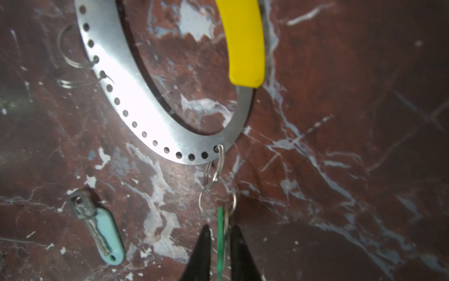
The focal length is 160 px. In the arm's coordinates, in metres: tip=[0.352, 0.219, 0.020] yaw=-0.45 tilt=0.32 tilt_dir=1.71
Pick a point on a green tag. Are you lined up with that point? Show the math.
Green tag: pixel (220, 243)
Spot straight below the gripper: (219, 220)
Gap right in the picture ≈ 0.004 m
Gap up in the picture ≈ 0.010 m (measured parallel to the ground, though from here the point appears below the landing spot)
Picture right, in the arm's axes = (cos(yaw), sin(yaw)) = (cos(-0.45), sin(-0.45)) = (0.900, -0.435)
Picture up, in the arm's axes = (-sin(yaw), cos(yaw)) = (0.435, 0.900)
Move = gap right × picture right + gap up × picture up = 0.004 × (0.900, -0.435) + 0.010 × (0.435, 0.900) = (0.008, 0.007) m
Goal = tip + move = (0.352, 0.219) + (0.008, 0.007) = (0.360, 0.226) m
Distance to move = √(0.008² + 0.007²) = 0.011 m
Lined up (within 0.02 m)? 0.011 < 0.02, so yes
